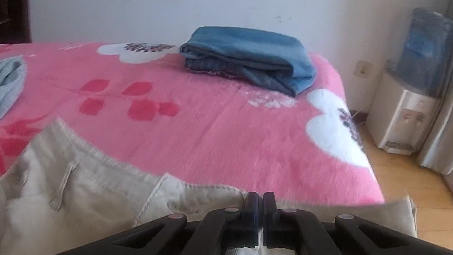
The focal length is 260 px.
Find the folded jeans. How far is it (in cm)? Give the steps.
Pixel: (250, 60)
Edge pixels: (188, 40), (316, 72)
Span in the image = √((316 − 188)² + (72 − 40)²) = 132 px
Actual span ≈ 23.4 cm
Distance from the camera = focal length × actual span ÷ span in the image = 260 × 23.4 ÷ 132 = 46.1 cm
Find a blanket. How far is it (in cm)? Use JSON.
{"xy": [229, 134], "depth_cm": 31.1}
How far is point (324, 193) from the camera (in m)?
0.251
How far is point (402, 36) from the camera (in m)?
1.181
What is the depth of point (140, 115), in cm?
31.9
